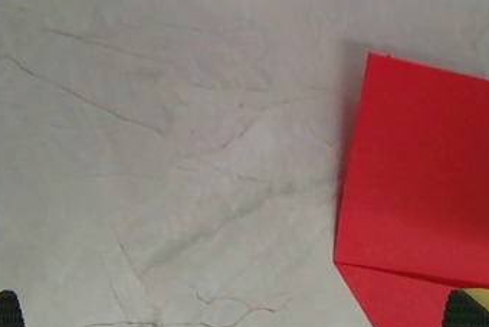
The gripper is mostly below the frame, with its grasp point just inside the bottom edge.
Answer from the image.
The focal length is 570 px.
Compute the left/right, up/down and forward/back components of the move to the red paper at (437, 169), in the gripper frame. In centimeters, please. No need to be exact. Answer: Go 10 cm to the right, 7 cm down and 15 cm forward.
